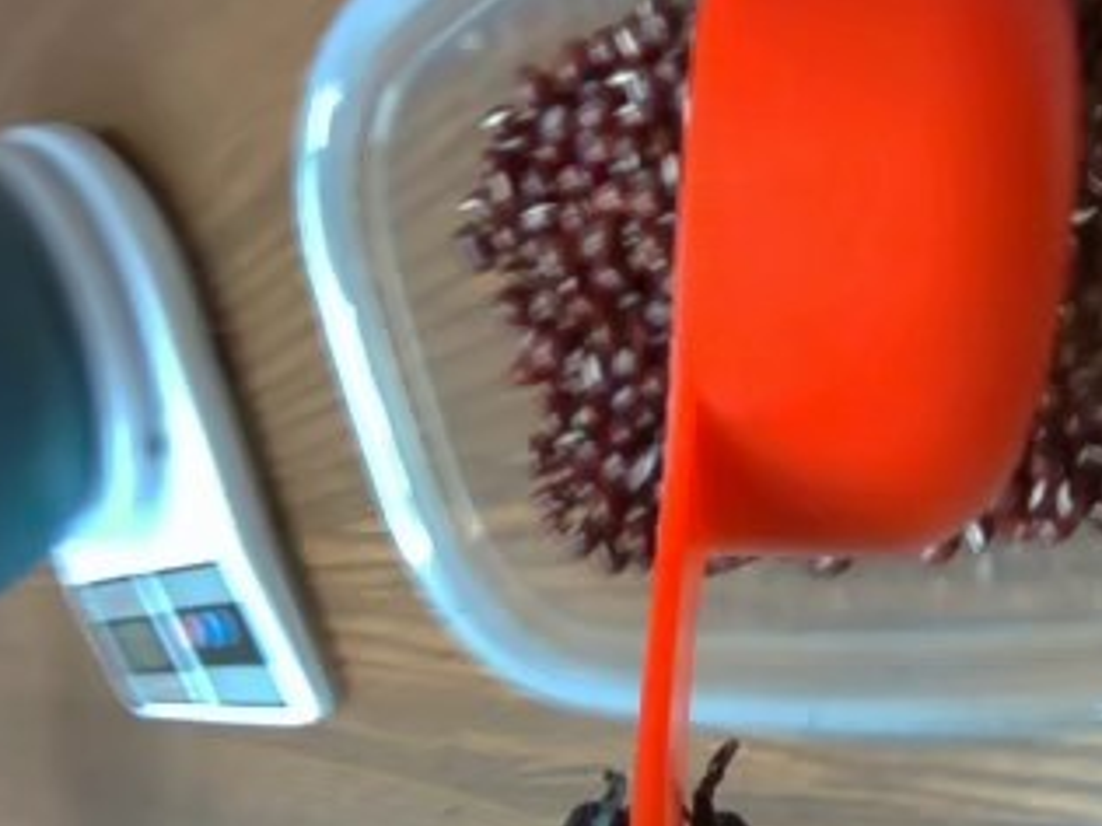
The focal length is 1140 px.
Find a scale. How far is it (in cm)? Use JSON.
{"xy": [180, 582], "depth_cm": 39.5}
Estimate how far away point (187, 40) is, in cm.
34.2
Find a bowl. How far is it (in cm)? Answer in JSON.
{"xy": [942, 645], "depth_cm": 14.3}
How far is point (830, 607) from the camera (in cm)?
17.5
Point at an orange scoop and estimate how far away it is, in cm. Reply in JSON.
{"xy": [886, 106], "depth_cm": 9.4}
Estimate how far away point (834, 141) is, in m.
0.093
